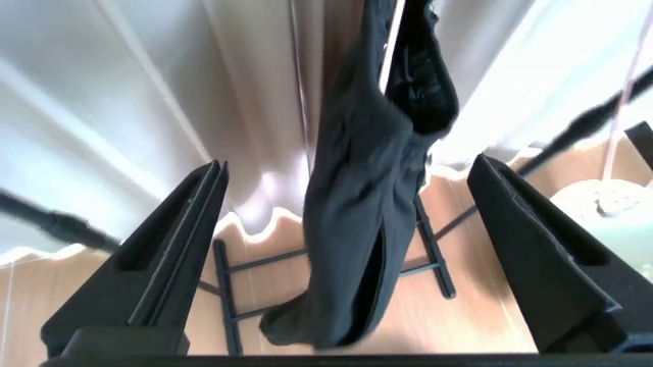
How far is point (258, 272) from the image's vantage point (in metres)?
1.146

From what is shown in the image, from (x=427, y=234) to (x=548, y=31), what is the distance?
782 millimetres

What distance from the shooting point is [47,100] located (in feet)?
1.562

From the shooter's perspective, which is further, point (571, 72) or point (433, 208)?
point (433, 208)

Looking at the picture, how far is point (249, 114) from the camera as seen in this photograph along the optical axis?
67.3cm

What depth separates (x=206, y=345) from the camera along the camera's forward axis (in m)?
1.043

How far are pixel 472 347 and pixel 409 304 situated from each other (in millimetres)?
234

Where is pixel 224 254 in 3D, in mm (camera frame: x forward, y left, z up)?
(1164, 345, -258)

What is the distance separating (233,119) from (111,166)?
260mm

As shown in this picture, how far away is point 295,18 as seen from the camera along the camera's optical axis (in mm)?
500

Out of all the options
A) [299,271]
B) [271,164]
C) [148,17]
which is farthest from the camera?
[299,271]

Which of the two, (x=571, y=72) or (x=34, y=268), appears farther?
(x=34, y=268)

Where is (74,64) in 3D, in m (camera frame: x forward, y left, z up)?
(0.445, 0.334, 0.156)

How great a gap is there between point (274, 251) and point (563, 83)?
95.7 cm

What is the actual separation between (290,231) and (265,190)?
27.1cm

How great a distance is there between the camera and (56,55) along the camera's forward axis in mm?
425

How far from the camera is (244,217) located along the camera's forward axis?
1084mm

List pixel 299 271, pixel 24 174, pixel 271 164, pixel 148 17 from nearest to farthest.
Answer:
pixel 148 17
pixel 24 174
pixel 271 164
pixel 299 271

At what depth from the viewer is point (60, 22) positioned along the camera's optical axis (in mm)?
395

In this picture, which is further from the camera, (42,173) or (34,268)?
(34,268)

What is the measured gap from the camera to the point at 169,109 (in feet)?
1.907

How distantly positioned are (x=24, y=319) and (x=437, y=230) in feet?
4.715

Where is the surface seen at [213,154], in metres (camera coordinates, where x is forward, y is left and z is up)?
(0.742, 0.244, 0.059)
